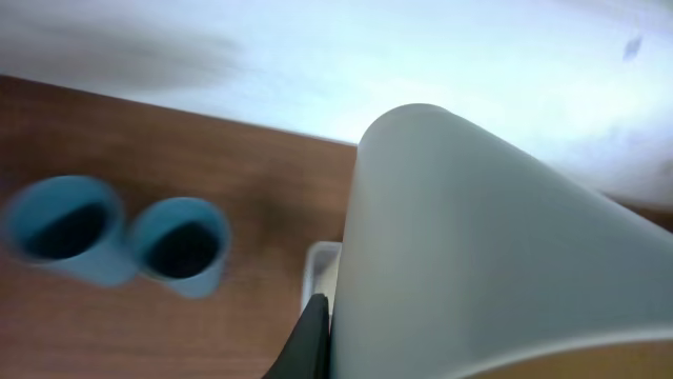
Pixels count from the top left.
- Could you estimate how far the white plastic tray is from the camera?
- 18.0 in
